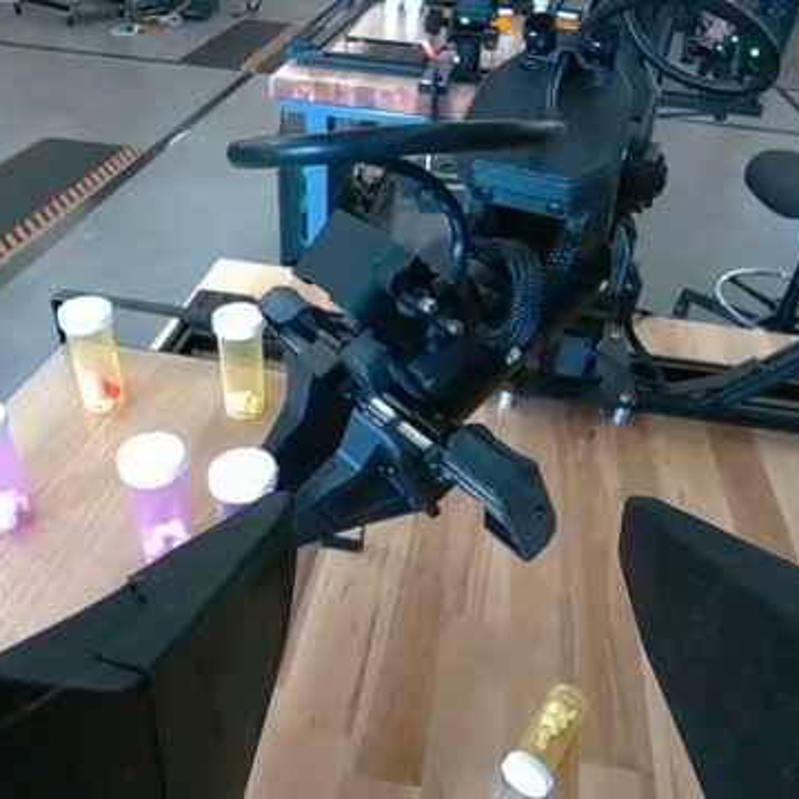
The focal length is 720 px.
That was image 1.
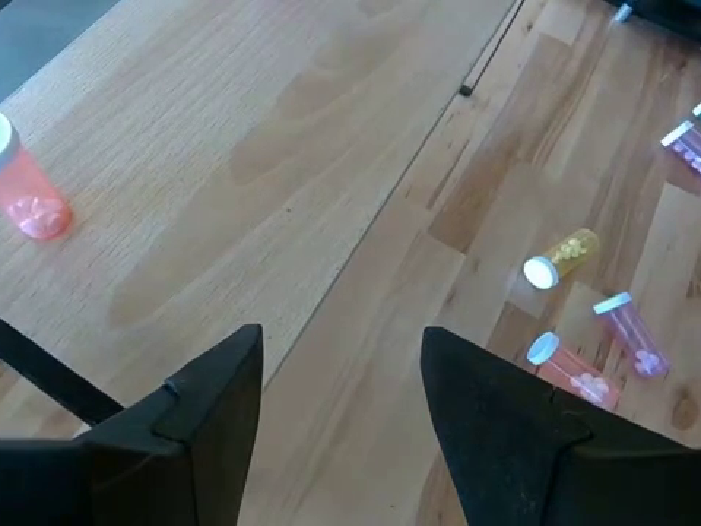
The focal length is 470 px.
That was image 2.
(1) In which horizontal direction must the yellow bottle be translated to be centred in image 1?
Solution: Right.
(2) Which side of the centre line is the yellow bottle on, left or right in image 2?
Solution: Right.
